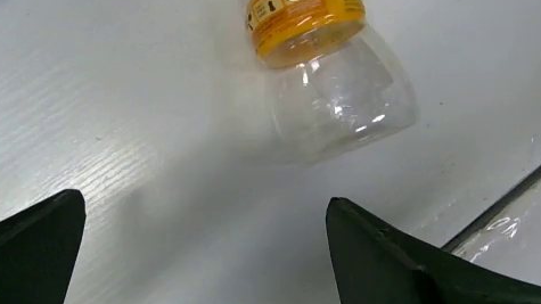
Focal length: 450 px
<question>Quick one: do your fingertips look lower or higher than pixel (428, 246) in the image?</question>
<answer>The fingertips are higher in the image.</answer>
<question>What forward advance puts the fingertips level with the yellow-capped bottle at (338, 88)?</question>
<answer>To be level with the yellow-capped bottle at (338, 88), the gripper must still advance 4 inches.</answer>
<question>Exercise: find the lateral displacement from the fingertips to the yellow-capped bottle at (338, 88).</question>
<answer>To be in line with the yellow-capped bottle at (338, 88), the fingertips should slide 3 inches right.</answer>
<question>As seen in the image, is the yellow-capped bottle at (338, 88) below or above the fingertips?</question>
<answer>The yellow-capped bottle at (338, 88) appears above the fingertips in the image.</answer>
